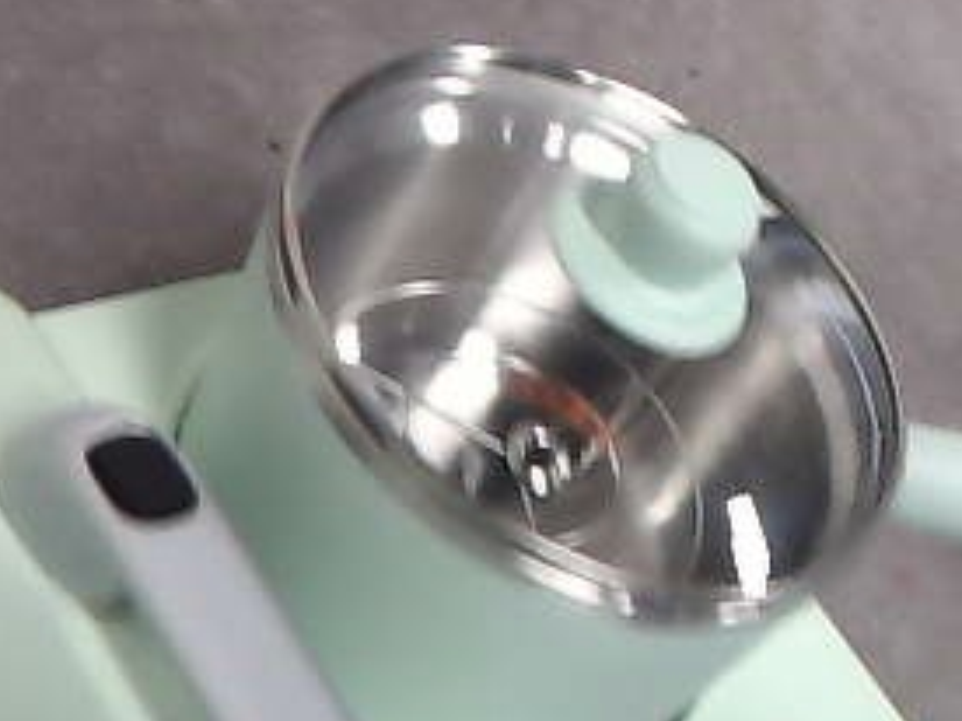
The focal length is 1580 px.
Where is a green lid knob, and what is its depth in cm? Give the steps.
Position in the image: (655, 243)
Edges: (591, 305), (761, 201)
Span in pixels = √((761 − 591)² + (305 − 201)²) = 199 px
Physical span ≈ 4.4 cm
Distance = focal length × physical span / span in pixels = 1580 × 4.4 / 199 = 34.9 cm
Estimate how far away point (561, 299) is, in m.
0.348
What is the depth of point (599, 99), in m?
0.408
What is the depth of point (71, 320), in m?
0.403
